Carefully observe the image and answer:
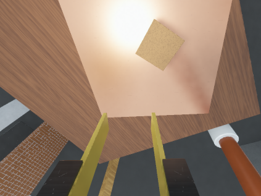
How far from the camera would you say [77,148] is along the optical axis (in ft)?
6.24

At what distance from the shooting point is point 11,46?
412 millimetres

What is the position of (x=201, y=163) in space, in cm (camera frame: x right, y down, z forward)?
(104.2, 95.1, 167.7)

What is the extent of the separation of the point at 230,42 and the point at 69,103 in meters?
0.57

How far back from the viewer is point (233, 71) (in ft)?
1.10

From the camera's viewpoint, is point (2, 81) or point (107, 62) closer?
point (107, 62)

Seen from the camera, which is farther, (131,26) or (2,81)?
(2,81)

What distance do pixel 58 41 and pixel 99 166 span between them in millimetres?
2204

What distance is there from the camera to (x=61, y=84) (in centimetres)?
46.0

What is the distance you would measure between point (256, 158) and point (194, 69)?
5.361ft

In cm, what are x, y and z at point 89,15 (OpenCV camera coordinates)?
(-10.5, -21.5, 32.6)

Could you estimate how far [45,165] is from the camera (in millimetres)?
1159

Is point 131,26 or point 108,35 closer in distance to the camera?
point 131,26

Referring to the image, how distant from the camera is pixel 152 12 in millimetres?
297

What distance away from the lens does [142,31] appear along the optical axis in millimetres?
323

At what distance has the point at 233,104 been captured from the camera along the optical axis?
1.282 ft

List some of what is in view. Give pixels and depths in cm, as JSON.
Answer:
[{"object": "box", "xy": [159, 45], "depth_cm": 27.2}]

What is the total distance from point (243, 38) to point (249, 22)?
2.670 feet
